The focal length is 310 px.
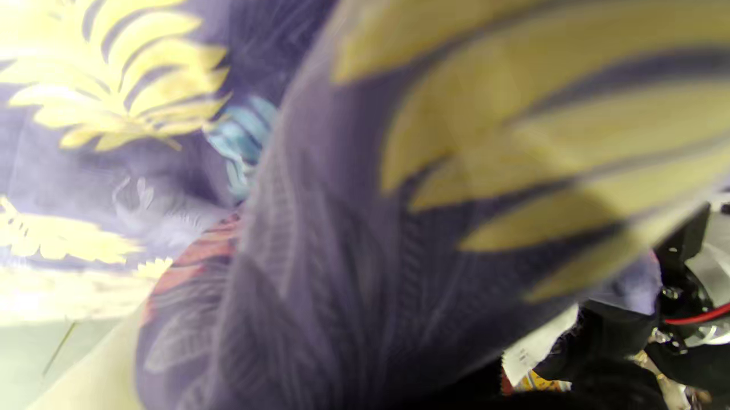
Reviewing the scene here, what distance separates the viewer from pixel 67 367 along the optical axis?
0.461m

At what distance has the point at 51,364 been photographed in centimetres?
45.1

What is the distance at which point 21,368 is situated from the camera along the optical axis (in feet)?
1.409

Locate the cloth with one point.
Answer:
[399,200]

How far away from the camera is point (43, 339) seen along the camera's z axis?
0.455 meters

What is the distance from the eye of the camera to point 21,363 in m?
0.431
